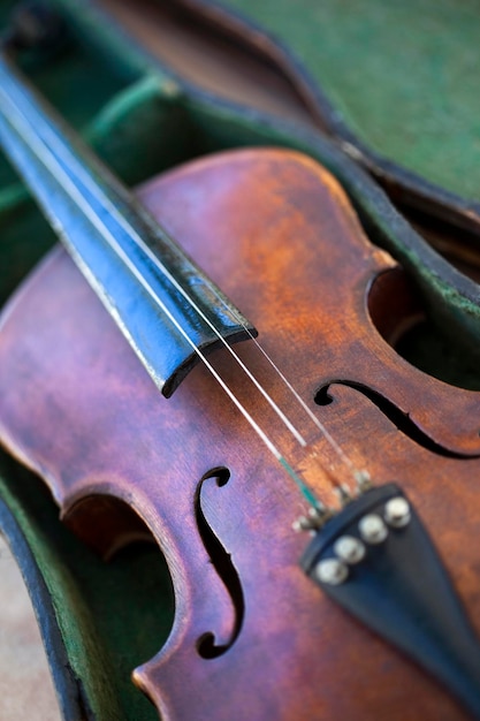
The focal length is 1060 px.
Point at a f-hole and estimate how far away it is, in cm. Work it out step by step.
Pixel: (220, 567)
Edges: (211, 470), (225, 652)
Size in pixels = √((225 - 211)² + (652 - 470)²) = 183 px
Real size ≈ 6.2 cm
Depth = focal length × real size / size in pixels = 1060 × 6.2 / 183 = 35.9 cm
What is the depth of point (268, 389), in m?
0.378
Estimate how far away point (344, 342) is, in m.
0.389
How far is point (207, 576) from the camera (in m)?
0.356
